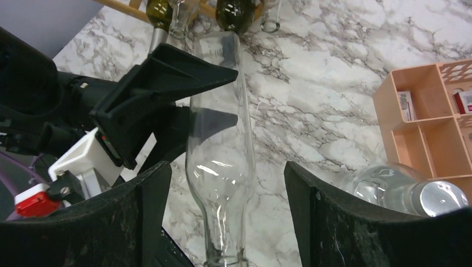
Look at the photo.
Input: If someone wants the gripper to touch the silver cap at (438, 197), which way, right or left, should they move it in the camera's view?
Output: right
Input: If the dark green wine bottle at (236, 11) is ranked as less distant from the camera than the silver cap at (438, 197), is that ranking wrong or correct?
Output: wrong
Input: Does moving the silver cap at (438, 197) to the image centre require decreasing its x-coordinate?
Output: yes
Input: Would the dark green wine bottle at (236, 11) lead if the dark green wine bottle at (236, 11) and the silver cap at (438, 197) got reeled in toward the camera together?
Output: no
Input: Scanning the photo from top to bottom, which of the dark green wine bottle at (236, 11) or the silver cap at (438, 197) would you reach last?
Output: the silver cap
